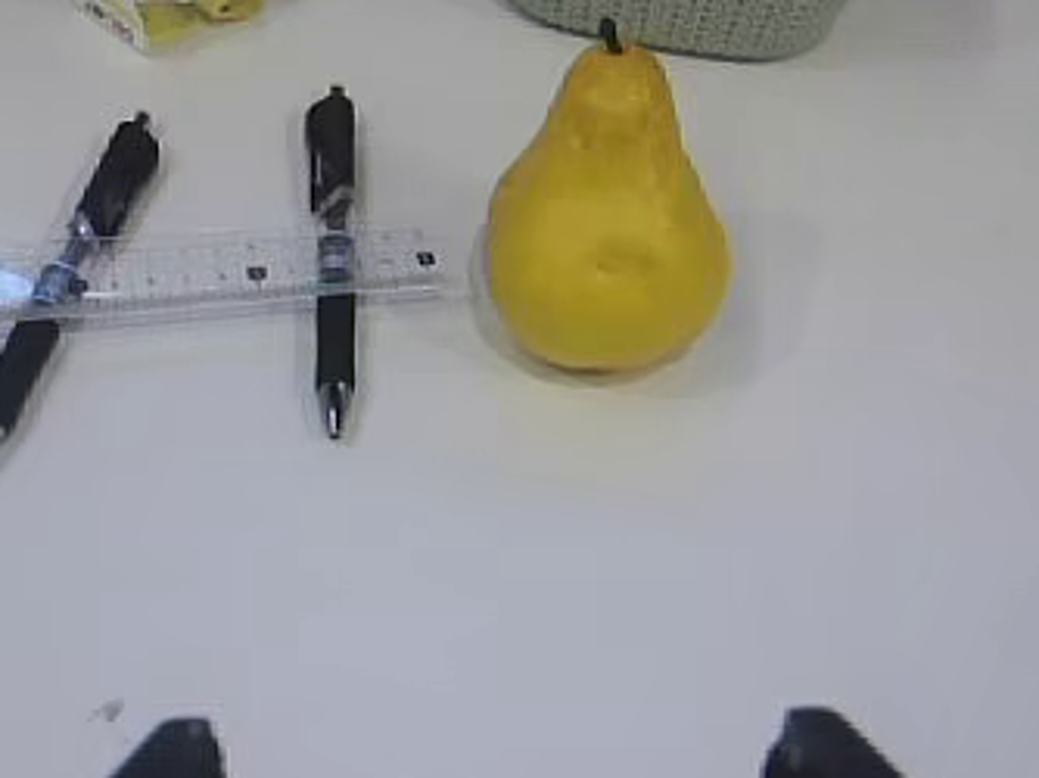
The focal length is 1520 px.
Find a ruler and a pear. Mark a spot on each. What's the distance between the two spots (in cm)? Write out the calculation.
Ruler: pixel (169, 278), depth ≈ 43.8 cm
Pear: pixel (605, 241), depth ≈ 40.3 cm
Gap across the image ≈ 12.3 cm
Depth gap = 43.8 - 40.3 = 3.5 cm
Total distance = √(gap across the image² + depth gap²) = √(12.3² + 3.5²) = 12.8 cm
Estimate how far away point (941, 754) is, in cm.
37.9
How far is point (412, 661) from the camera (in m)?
0.38
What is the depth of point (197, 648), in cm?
37.7
